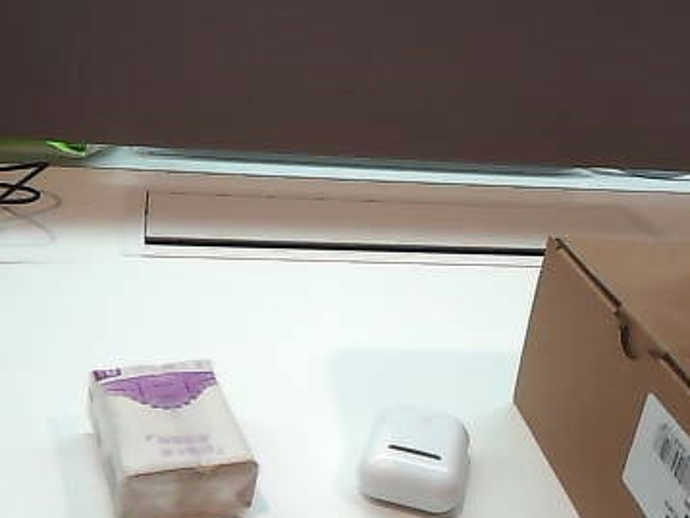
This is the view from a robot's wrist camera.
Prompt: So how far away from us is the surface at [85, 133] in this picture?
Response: 0.650m

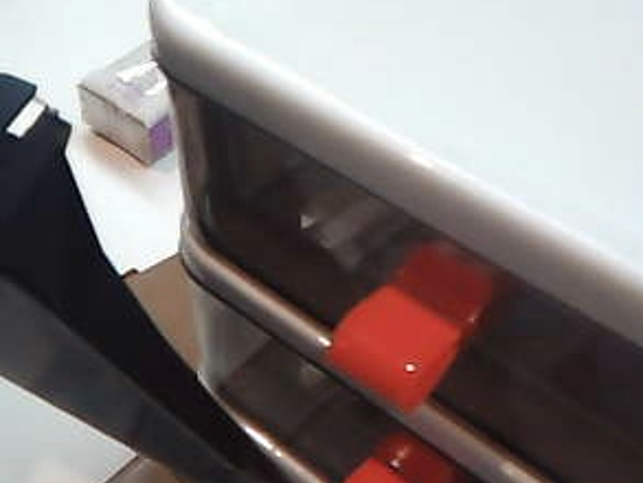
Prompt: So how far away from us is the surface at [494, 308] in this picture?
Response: 0.147m

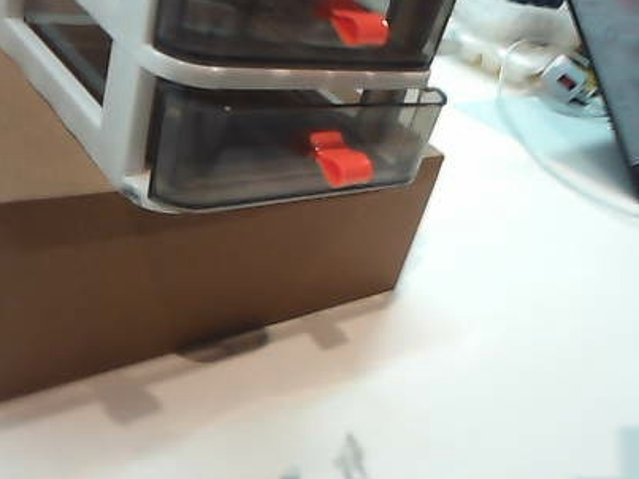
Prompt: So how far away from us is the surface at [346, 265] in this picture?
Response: 0.383m

